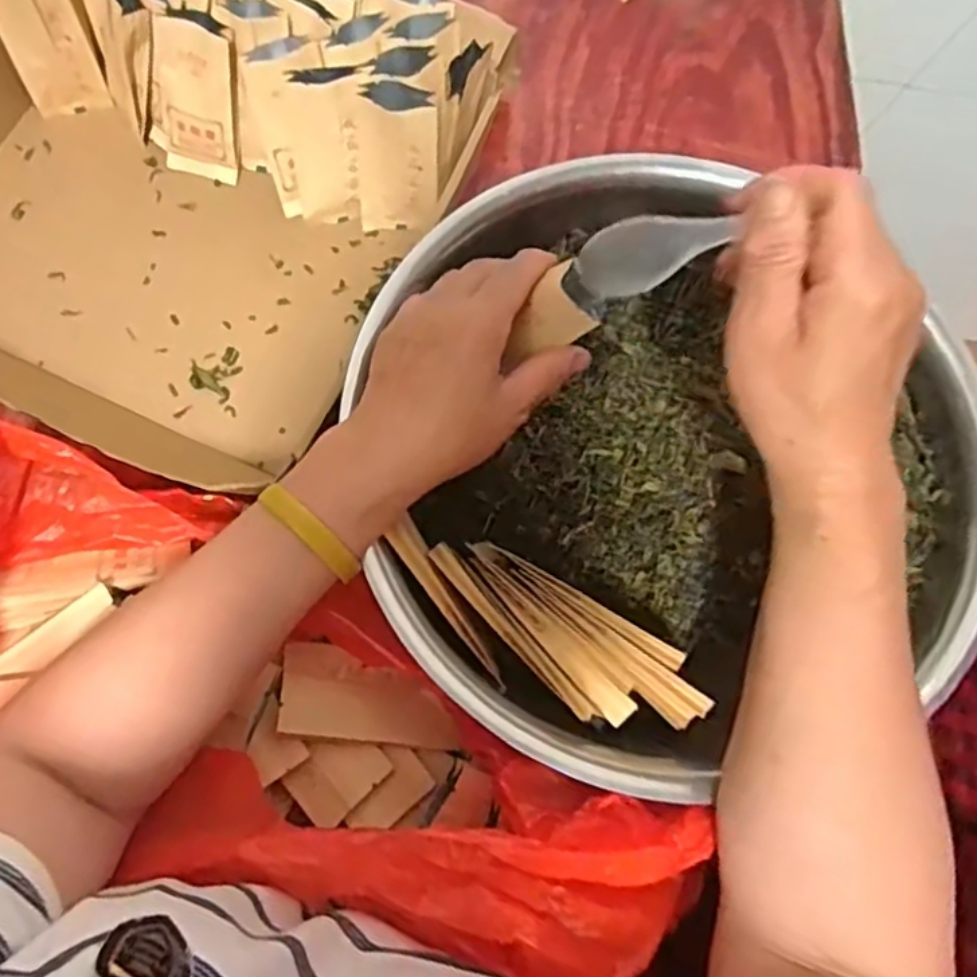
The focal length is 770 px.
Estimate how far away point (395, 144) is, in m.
0.47
